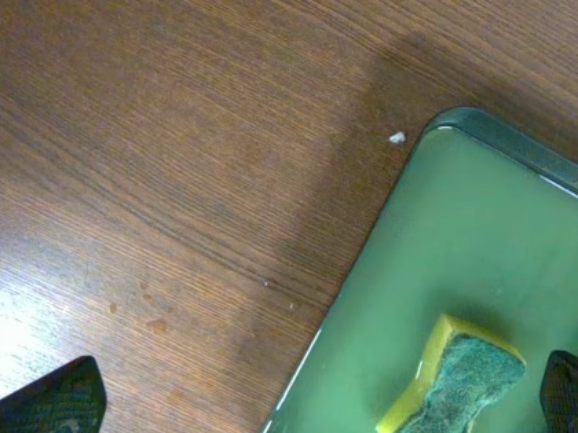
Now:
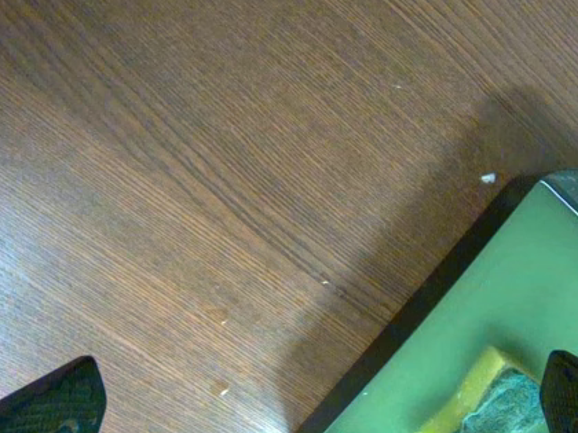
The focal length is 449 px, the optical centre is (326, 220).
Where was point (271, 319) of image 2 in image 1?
[209, 322]
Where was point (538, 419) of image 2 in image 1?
[506, 385]
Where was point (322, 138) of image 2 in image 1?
[216, 134]
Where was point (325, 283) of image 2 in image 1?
[253, 277]
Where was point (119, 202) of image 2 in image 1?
[43, 235]
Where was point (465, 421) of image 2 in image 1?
[428, 398]
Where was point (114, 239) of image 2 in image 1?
[47, 270]
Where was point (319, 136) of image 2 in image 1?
[213, 133]
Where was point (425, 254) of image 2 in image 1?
[350, 230]
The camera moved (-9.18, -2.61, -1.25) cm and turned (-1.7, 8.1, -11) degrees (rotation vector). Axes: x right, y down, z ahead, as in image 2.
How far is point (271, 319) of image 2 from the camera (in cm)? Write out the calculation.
In image 1: (209, 322)
Lens distortion: small
Corrected for the turn = (209, 322) rotated by (1.7, -8.1, 11) degrees = (122, 282)
Shift in x = 122 − 271 = -149 px
Pixels from centre = 122 − 326 = -204 px
Depth = (focal length × move right − pixels from centre × move ahead) / shift = (449 × (-9.18) − (-204) × (-1.25)) / (-149) = (-4121.82 − 255) / (-149) = -4376.82 / (-149) = 29.4 cm
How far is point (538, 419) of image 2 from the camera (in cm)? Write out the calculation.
In image 1: (506, 385)
Lens distortion: small
Corrected for the turn = (506, 385) rotated by (1.7, -8.1, 11) degrees = (404, 388)
Shift in x = 404 − 538 = -134 px
Pixels from centre = 404 − 326 = 78 px
Depth = (focal length × move right − pixels from centre × move ahead) / shift = (449 × (-9.18) − 78 × (-1.25)) / (-134) = (-4121.82 − (-97.5)) / (-134) = -4024.32 / (-134) = 30.0 cm
